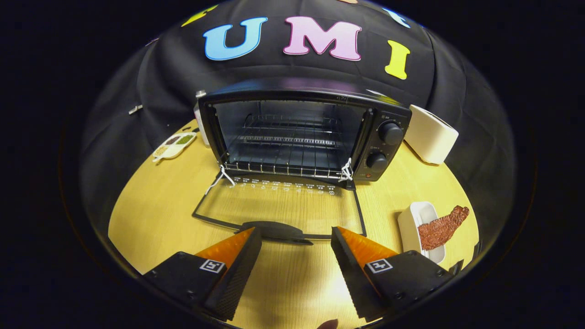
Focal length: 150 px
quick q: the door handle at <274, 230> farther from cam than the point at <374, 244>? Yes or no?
Yes
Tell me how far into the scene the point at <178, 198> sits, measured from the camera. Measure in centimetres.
Approximately 24.5 cm
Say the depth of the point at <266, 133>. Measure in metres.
Approximately 0.333 m
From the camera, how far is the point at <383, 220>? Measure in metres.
Approximately 0.227 m
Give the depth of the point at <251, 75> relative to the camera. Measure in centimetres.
Approximately 52.1 cm
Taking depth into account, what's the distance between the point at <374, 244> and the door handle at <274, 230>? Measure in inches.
Approximately 5.4 in
